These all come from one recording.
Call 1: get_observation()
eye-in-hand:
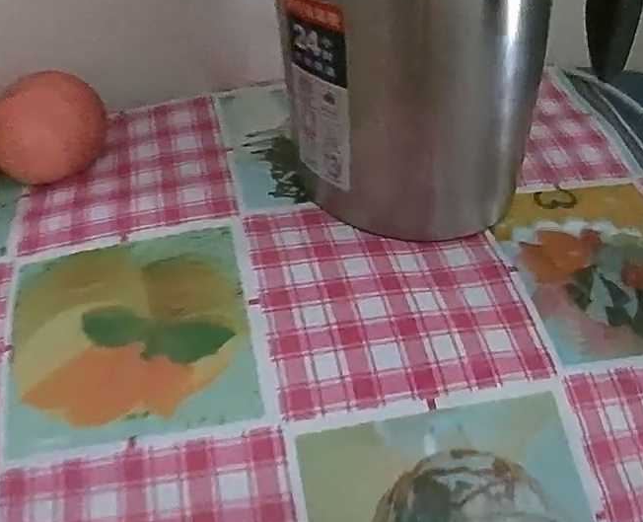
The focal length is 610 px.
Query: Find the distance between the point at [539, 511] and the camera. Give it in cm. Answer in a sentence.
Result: The point at [539, 511] is at a depth of 21.1 cm.
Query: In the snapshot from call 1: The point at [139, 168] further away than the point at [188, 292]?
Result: yes
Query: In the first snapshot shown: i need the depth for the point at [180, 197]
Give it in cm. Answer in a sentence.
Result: The point at [180, 197] sits 32.7 cm from the camera.
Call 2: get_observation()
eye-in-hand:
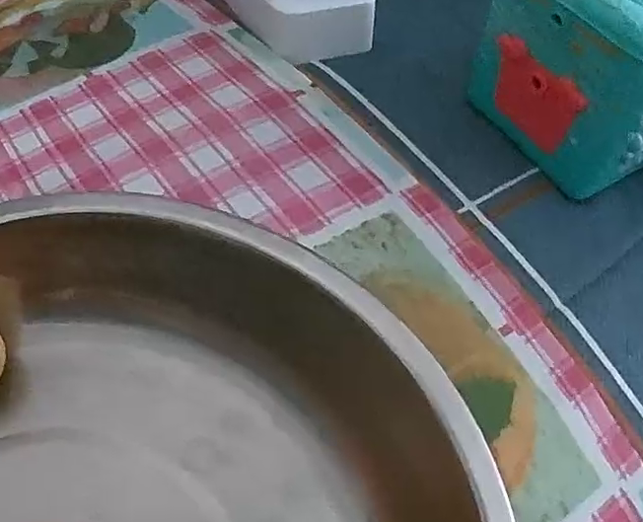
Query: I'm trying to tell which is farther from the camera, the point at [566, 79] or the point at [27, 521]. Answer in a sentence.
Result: Between the point at [566, 79] and the point at [27, 521], the greater distance from the camera belongs to the point at [566, 79].
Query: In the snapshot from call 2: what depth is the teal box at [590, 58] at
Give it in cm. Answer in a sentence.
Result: The range from the camera to the teal box at [590, 58] is 18.9 cm.
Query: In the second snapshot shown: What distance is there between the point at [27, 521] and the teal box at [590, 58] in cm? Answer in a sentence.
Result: Measured in 3D, the distance from the point at [27, 521] to the teal box at [590, 58] is 23.3 cm.
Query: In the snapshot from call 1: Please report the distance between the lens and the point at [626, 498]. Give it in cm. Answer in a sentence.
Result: The depth of the point at [626, 498] is 21.5 cm.
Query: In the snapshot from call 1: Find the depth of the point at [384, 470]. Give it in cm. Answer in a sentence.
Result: In camera coordinates, the point at [384, 470] has a depth of 22.2 cm.
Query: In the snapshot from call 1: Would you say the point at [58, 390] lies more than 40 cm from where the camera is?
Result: no
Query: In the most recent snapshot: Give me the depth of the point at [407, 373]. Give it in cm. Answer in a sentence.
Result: Measured from the camera, the point at [407, 373] is 14.4 cm away.
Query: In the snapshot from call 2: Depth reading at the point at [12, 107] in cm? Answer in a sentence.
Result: Measured from the camera, the point at [12, 107] is 23.6 cm away.
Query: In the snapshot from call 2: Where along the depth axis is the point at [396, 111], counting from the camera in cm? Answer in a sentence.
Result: The point at [396, 111] appears at a camera distance of 25.0 cm.
